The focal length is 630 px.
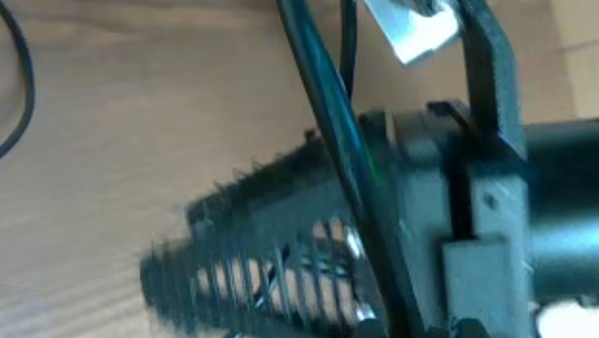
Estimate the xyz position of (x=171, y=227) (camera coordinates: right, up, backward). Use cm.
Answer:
(-8.1, -3.8, -43.5)

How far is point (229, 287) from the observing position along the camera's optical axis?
0.580 ft

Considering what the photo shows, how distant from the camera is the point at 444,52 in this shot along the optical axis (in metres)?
0.667

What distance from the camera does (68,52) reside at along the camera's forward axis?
407 mm

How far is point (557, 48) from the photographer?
85.0cm

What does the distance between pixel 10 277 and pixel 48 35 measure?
5.52 inches

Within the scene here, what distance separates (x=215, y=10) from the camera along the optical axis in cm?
47.9

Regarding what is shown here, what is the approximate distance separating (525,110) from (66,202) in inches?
22.11

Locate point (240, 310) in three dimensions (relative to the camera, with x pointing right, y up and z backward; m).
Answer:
(-0.015, -0.038, -0.178)

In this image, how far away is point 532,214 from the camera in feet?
0.549

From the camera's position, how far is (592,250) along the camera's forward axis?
0.167 meters

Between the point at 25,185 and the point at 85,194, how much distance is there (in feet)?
0.108

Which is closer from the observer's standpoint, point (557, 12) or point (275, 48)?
point (275, 48)

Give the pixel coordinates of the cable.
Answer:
[313,37]

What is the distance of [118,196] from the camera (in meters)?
0.414

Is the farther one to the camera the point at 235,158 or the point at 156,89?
the point at 235,158

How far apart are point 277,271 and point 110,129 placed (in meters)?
0.272

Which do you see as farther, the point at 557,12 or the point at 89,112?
the point at 557,12
